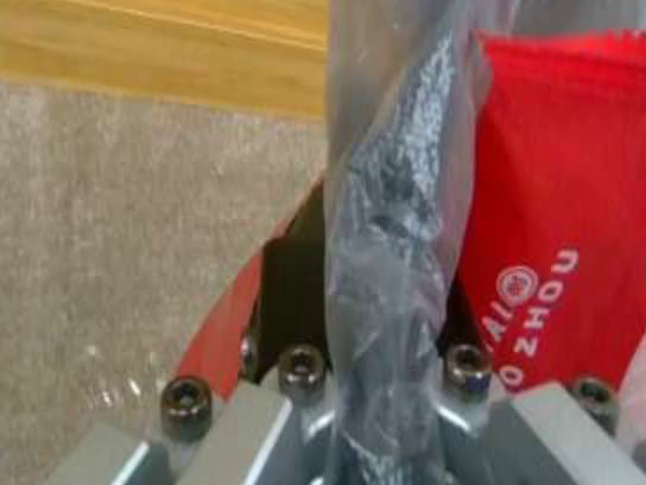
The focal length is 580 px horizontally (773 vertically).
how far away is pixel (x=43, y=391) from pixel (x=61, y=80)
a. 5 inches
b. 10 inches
b
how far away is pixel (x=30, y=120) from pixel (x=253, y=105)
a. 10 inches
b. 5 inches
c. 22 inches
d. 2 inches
a
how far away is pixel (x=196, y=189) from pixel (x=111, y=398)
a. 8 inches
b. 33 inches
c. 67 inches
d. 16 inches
a
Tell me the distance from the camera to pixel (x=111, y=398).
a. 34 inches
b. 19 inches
b
